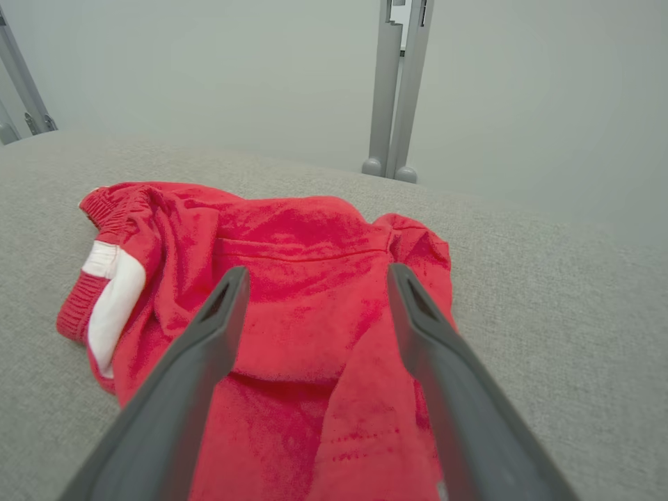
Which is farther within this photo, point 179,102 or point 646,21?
point 179,102

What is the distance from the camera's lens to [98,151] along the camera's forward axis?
412 millimetres

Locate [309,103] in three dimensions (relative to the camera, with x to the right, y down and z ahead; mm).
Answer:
(-48, -289, 669)

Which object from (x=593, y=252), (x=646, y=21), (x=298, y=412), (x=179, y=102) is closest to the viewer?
(x=298, y=412)

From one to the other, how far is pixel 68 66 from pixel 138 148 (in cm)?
68.5

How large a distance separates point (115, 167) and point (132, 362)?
29.5cm

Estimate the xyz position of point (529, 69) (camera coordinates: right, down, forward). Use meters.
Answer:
(0.284, -0.263, 0.514)

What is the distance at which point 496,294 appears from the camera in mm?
234

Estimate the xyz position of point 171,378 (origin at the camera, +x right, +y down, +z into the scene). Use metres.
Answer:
(-0.033, 0.026, 0.067)

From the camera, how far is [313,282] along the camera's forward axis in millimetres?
191

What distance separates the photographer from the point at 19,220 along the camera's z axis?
0.286m

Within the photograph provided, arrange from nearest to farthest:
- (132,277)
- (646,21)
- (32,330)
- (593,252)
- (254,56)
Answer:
(132,277) < (32,330) < (593,252) < (646,21) < (254,56)

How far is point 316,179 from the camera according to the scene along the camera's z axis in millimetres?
364

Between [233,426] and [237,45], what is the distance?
27.83 inches

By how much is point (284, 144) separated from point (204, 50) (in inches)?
9.70

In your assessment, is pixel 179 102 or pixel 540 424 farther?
pixel 179 102

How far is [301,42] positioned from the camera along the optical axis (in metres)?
0.605

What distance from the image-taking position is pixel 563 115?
0.533m

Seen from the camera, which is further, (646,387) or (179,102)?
(179,102)

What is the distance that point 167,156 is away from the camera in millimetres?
398

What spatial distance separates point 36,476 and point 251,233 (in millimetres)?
162

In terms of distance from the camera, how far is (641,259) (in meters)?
0.277

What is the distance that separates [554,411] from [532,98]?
0.510 m
